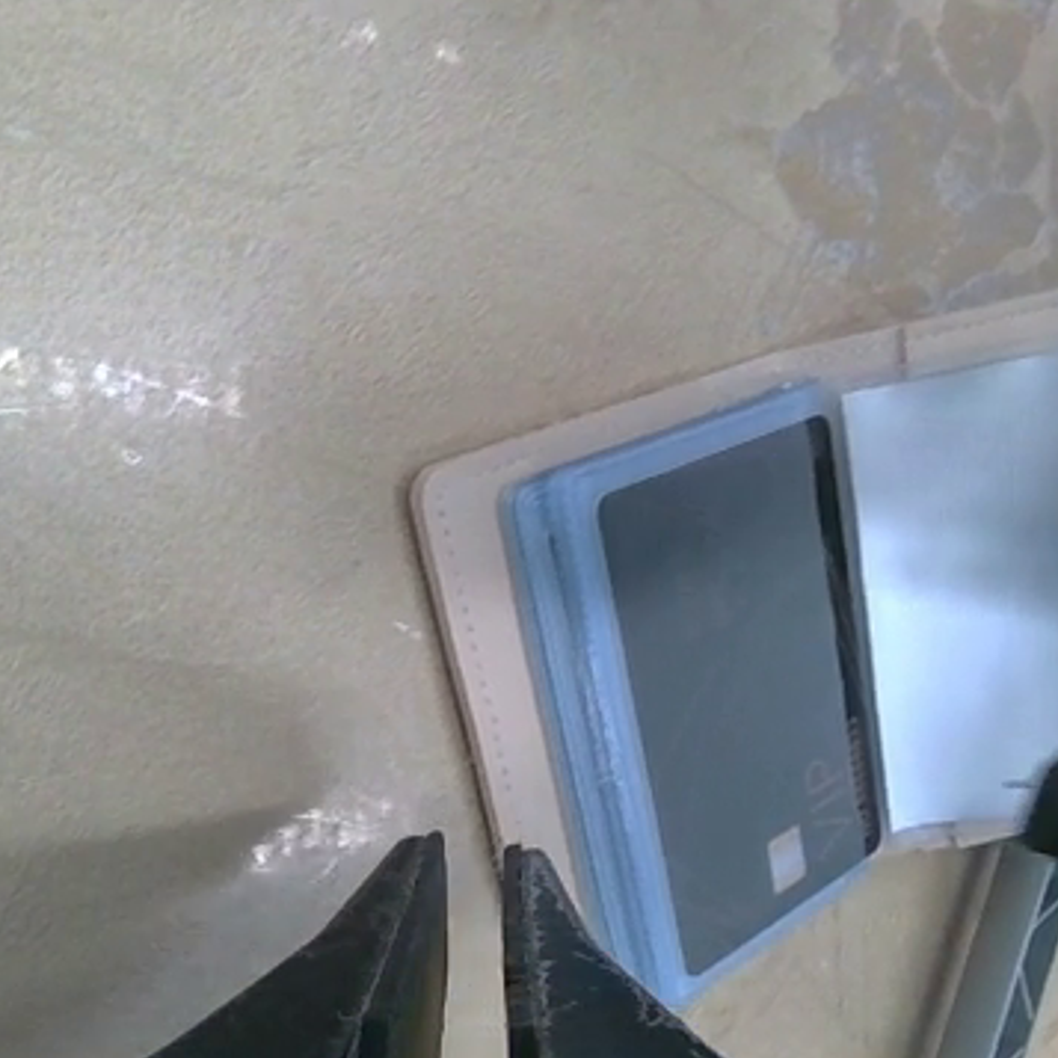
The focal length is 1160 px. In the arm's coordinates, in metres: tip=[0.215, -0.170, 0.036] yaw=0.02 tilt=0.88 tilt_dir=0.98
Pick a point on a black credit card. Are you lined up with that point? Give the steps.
Black credit card: at (724, 546)
Where the gripper would land if lowered vertically: (371, 818)
Offset right in the picture: about 0.058 m
Offset up in the picture: about 0.039 m
Picture right, in the arm's axes = (cos(yaw), sin(yaw)) = (cos(0.02), sin(0.02)) = (1.000, 0.020)
Picture up, in the arm's axes = (-sin(yaw), cos(yaw)) = (-0.020, 1.000)
Move = offset right * picture right + offset up * picture up = 0.058 * (1.000, 0.020) + 0.039 * (-0.020, 1.000) = (0.057, 0.040) m
Target = tip + move = (0.215, -0.170) + (0.057, 0.040) = (0.272, -0.130) m
Length of the move = sqrt(0.057^2 + 0.040^2) = 0.070 m
Lined up (within 0.02 m)? 0.070 >= 0.02, so no
